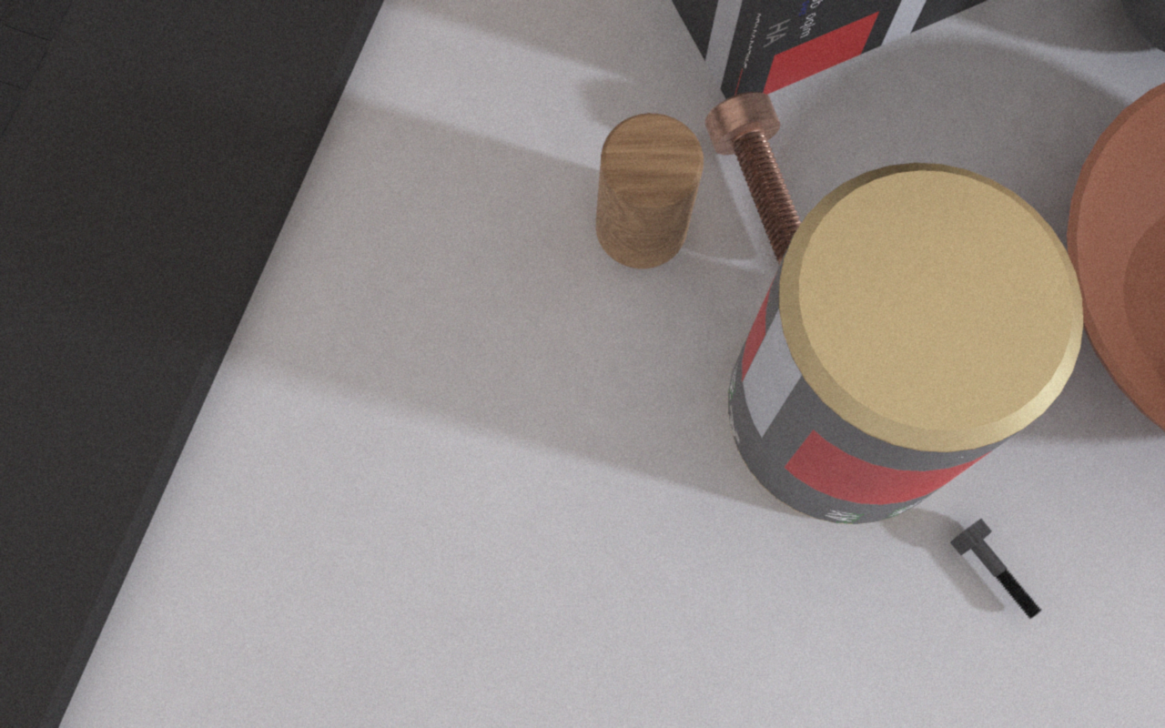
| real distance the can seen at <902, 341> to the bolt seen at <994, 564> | 120 mm |
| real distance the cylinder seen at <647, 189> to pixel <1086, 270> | 143 mm |
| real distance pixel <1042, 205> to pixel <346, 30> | 239 mm |
